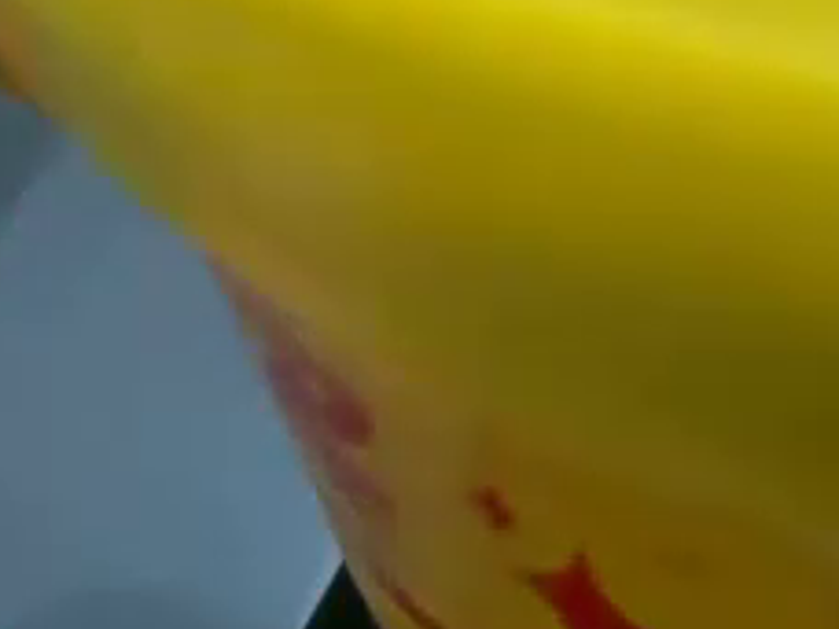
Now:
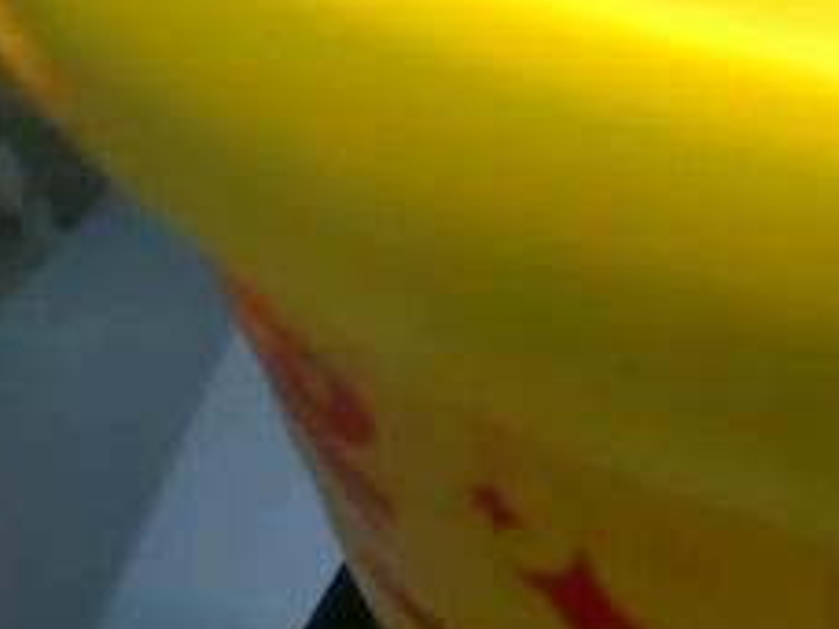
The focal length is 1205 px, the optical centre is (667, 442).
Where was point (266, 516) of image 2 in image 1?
[102, 249]
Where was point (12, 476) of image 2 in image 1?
out of view
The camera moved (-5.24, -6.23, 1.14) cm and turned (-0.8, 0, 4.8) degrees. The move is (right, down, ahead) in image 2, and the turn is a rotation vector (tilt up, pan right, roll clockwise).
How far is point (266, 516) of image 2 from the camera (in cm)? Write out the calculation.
In image 1: (102, 249)
Lens distortion: small
With the camera's turn undone = (102, 249) rotated by (0.8, 0, -4.8) degrees = (86, 280)
Disparity in y = 280 - 516 = -236 px
Pixels from centre = 280 - 442 = -162 px
Depth = (focal length · move down - pixels from centre · move ahead) / disparity = (1205 · (-6.23) - (-162) · 1.14) / (-236) = (-7507.15 - (-184.68)) / (-236) = -7322.47 / (-236) = 31.0 cm
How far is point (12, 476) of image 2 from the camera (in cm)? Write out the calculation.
In image 1: out of view, so can't triangulate
Depth ≈ 30.3 cm
